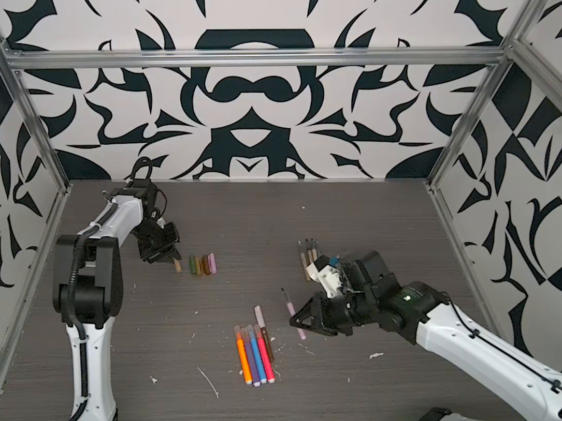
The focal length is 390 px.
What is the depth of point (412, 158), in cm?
121.7
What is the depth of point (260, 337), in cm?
90.2
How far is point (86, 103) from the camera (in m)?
1.063
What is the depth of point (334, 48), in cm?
95.6
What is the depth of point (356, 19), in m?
0.900
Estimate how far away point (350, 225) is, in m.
1.159
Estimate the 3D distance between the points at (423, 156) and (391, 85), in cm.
29.1
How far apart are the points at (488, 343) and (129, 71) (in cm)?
93.7
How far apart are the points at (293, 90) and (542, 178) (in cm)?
60.1
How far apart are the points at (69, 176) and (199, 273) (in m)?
0.584
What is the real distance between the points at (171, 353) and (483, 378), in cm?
61.2
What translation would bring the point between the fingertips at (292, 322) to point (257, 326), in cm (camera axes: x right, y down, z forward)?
-6.2, 4.6, 14.5
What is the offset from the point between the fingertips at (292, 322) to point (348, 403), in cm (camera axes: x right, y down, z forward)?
12.3, 17.9, 4.4
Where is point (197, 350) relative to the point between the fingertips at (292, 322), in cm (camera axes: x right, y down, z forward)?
-19.9, 9.4, 11.8
